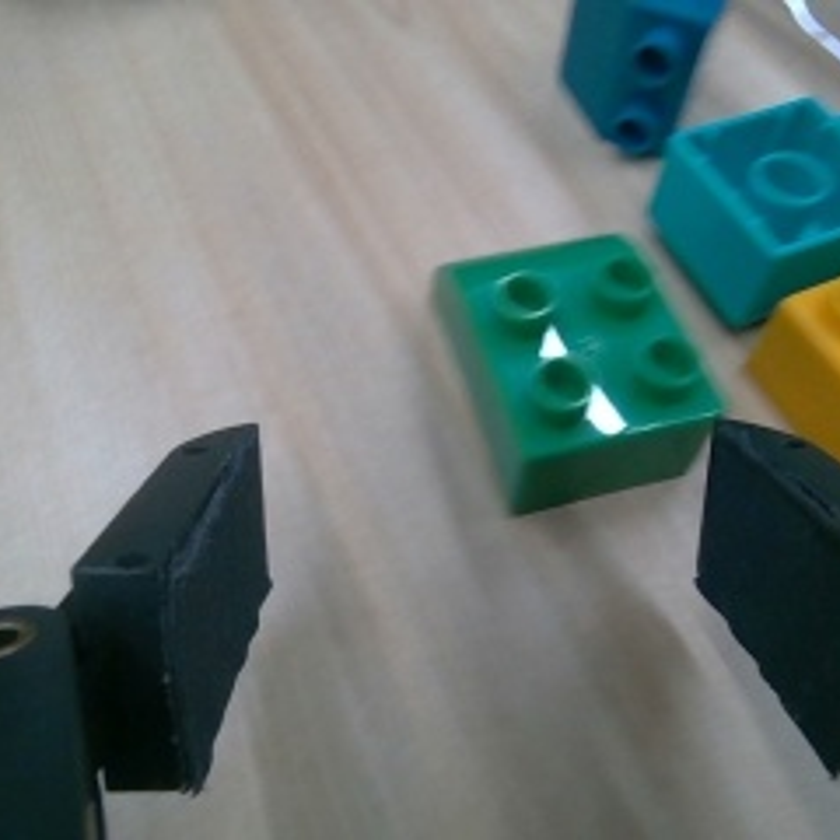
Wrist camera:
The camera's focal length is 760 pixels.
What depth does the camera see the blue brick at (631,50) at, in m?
approximately 0.145m
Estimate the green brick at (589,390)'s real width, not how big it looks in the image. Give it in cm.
approximately 3.4cm
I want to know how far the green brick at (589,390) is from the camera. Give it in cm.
approximately 11.1cm
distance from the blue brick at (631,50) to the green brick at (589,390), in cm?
approximately 7.6cm
